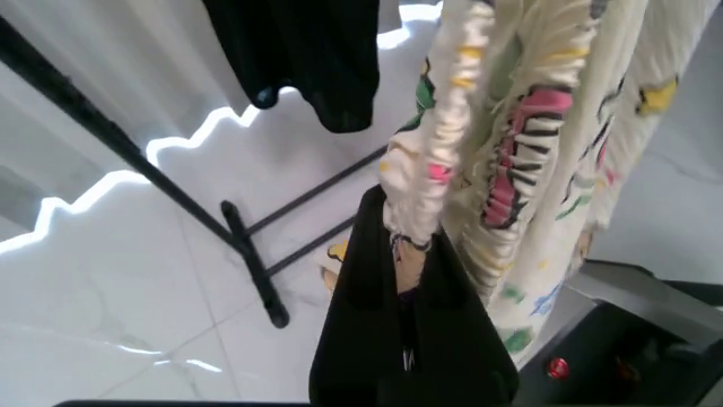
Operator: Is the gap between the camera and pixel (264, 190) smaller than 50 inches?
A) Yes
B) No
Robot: A
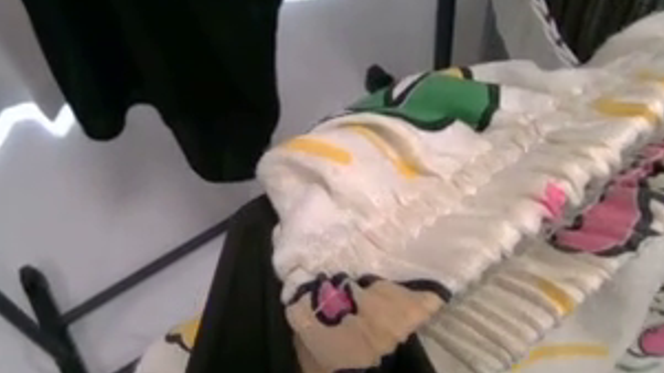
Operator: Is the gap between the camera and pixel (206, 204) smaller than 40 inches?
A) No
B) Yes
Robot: A
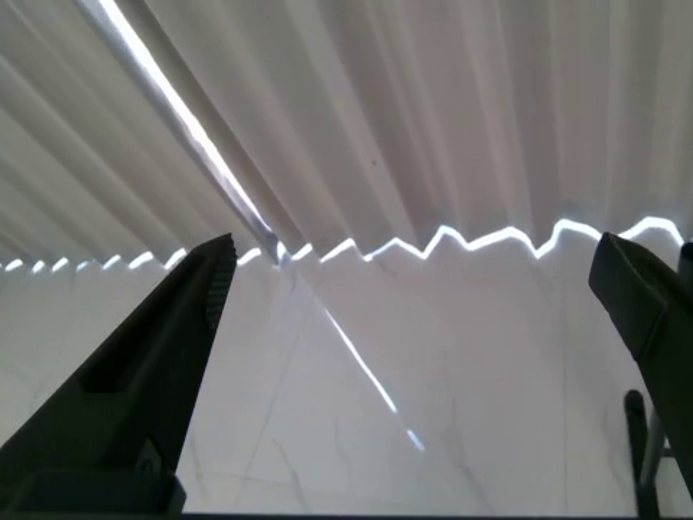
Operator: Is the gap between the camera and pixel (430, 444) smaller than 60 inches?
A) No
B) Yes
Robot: B
